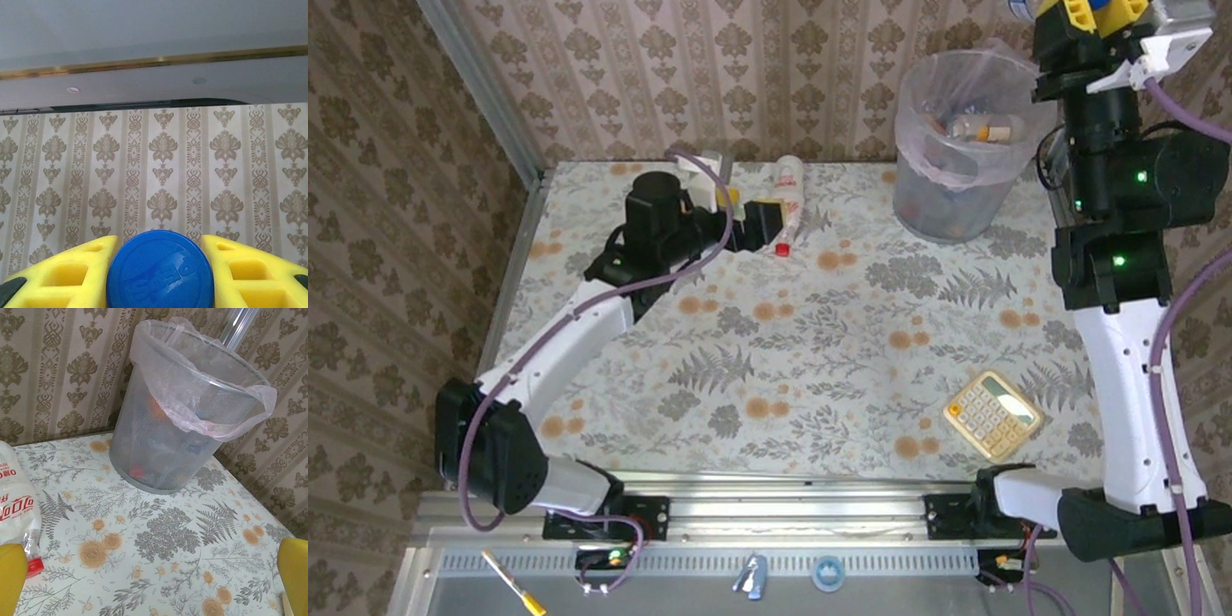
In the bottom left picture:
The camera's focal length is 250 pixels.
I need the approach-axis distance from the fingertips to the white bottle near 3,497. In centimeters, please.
23.7

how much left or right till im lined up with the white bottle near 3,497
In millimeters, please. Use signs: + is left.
212

